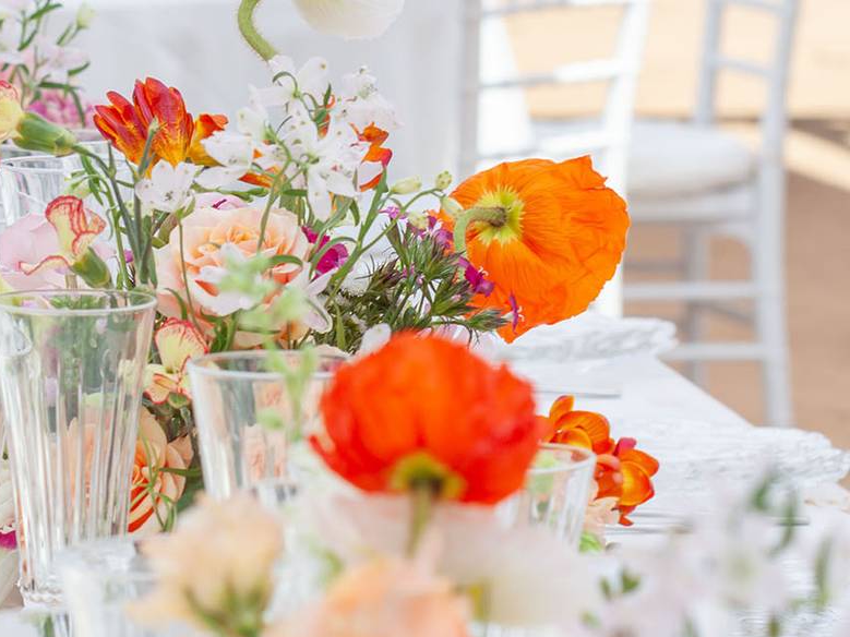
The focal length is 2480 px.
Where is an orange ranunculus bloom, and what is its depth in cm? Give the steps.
Position in the image: (428, 421)
Edges: (321, 408), (539, 434)
Span in the image = sqrt((539 - 321)**2 + (434 - 408)**2) = 220 px
True span ~ 8.0 cm
Depth = focal length * true span / span in the image = 2480 * 8.0 / 220 = 90.2 cm
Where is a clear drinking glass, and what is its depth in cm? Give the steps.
Position in the image: (69, 417)
Edges: (58, 602), (78, 292)
Span in the image = sqrt((78 - 58)**2 + (602 - 292)**2) = 311 px
True span ~ 15.5 cm
Depth = focal length * true span / span in the image = 2480 * 15.5 / 311 = 123.6 cm
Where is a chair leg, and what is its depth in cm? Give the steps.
Position in the image: (771, 298)
Edges: (769, 169), (778, 424)
Span in the image = sqrt((778 - 769)**2 + (424 - 169)**2) = 255 px
True span ~ 43.4 cm
Depth = focal length * true span / span in the image = 2480 * 43.4 / 255 = 422.1 cm
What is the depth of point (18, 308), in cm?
119.8
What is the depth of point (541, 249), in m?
1.37
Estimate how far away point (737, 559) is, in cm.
84.2
